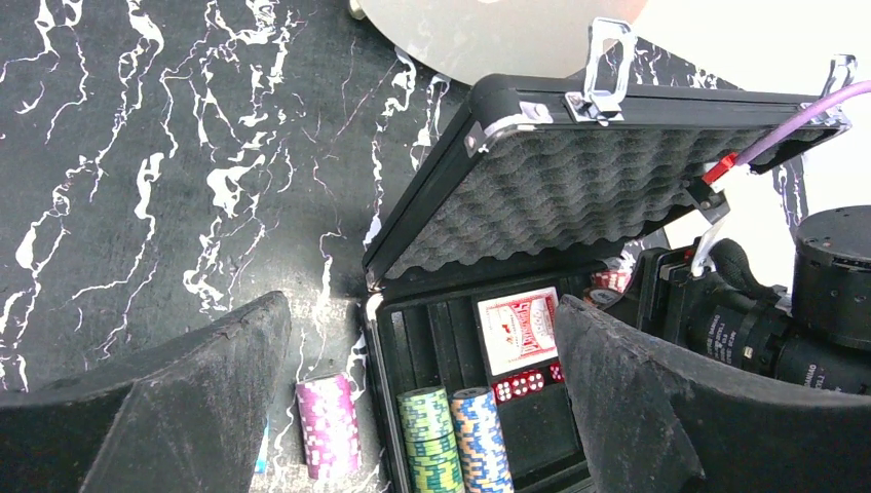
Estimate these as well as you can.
forward gripper travel left to the case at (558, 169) - 12.3 cm
lateral correction for the case - right
